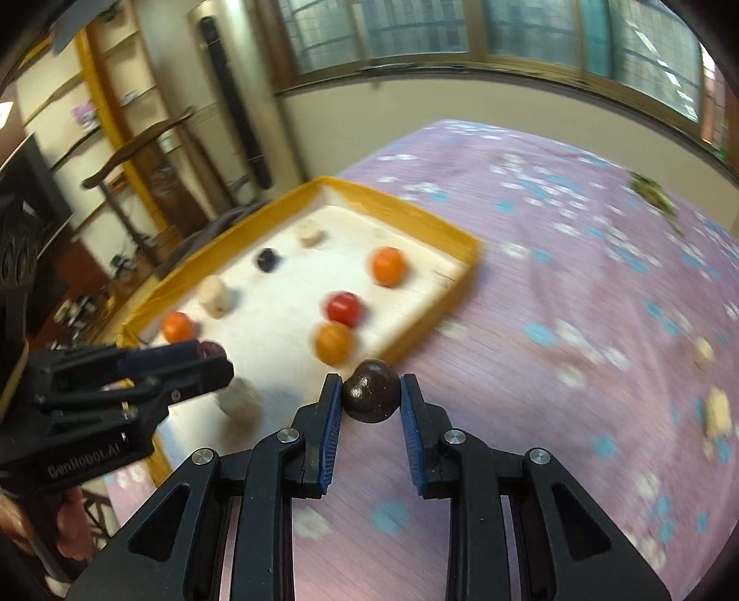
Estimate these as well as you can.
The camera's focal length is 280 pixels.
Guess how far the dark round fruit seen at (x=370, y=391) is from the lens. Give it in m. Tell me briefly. The range from the camera to the dark round fruit seen at (x=370, y=391) is 0.111 m.
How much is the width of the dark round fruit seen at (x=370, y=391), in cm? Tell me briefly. The real width of the dark round fruit seen at (x=370, y=391) is roughly 2.4 cm.
